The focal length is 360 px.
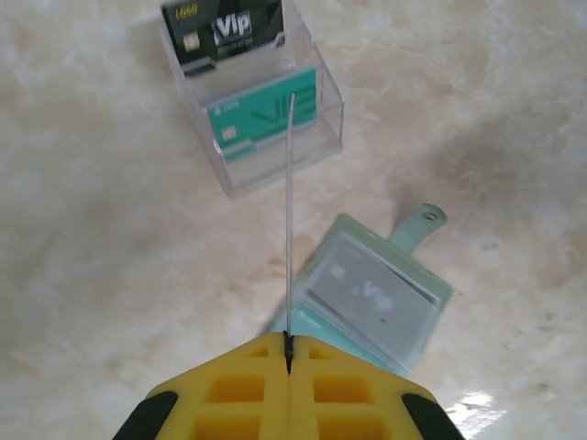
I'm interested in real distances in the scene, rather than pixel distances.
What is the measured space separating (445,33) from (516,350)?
0.991 feet

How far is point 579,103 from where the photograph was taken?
352 mm

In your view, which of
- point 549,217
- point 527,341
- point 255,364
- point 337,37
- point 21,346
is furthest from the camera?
point 337,37

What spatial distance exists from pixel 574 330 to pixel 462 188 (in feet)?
0.46

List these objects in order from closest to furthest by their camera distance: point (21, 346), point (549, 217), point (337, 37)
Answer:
point (21, 346), point (549, 217), point (337, 37)

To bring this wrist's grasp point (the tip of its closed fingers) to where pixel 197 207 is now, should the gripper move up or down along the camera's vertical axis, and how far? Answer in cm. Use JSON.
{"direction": "up", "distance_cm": 4.6}

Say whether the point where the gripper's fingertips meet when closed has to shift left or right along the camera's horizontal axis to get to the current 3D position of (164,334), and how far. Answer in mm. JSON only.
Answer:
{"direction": "left", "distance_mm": 87}

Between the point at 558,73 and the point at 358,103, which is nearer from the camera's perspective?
the point at 358,103

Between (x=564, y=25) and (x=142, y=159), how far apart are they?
0.45 meters

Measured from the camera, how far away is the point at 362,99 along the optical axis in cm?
32.7

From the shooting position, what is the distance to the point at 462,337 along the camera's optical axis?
27.4 cm

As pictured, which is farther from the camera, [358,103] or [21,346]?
[358,103]

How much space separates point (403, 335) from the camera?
0.26 m

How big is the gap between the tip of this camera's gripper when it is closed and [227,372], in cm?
2.6

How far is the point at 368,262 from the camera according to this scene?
27.7 centimetres

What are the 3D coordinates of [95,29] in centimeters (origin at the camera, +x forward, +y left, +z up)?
(31.9, 17.1, 17.3)

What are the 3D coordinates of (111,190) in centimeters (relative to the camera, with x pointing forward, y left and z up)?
(27.9, 13.7, 2.6)

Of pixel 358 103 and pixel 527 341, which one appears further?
pixel 358 103

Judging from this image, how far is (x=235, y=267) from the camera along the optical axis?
0.27 metres

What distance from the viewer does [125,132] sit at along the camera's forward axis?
0.29 m

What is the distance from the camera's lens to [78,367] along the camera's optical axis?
0.793ft

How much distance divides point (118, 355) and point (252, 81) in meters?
0.24

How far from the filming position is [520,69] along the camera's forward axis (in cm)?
35.7

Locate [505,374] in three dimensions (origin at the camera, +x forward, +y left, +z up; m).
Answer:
(0.268, -0.164, -0.114)

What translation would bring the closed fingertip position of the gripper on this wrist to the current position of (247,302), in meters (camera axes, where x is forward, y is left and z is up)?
(0.172, 0.030, -0.024)

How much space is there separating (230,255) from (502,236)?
0.23 metres

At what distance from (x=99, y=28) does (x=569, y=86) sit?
45.2 centimetres
